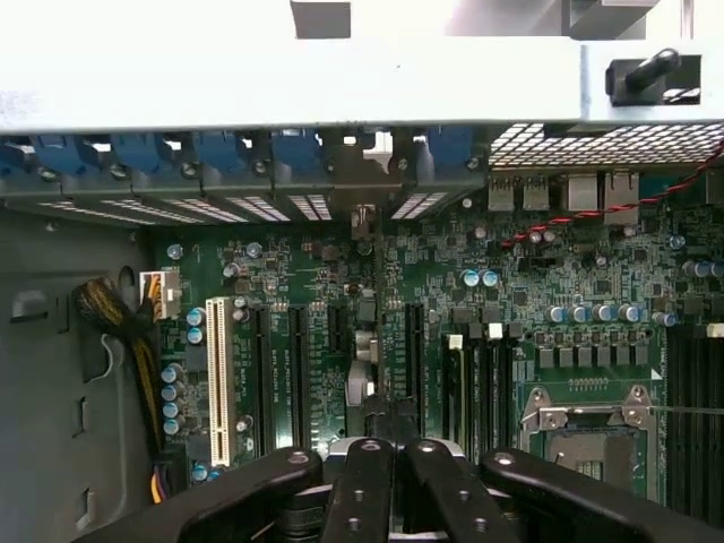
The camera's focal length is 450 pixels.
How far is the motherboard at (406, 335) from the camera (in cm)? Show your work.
Actual size ≈ 27.6 cm
Edges: (162, 326), (671, 345)
Size in pixels = √((671 - 162)² + (345 - 326)²) = 509 px
Distance from the camera = focal length · actual size / size in pixels = 450 · 27.6 / 509 = 24.4 cm
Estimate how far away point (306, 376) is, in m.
0.234
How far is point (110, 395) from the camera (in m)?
0.201
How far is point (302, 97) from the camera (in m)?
0.086
